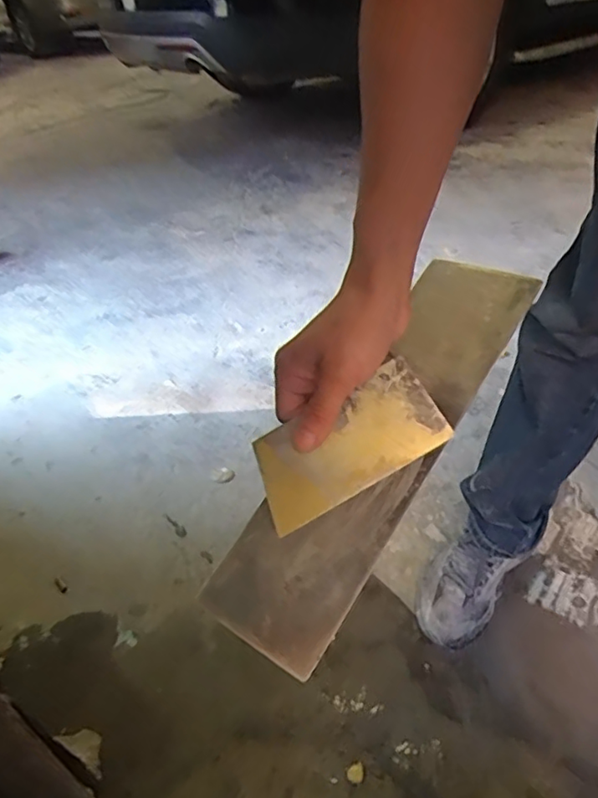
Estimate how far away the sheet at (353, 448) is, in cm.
40.9
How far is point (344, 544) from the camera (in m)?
0.414
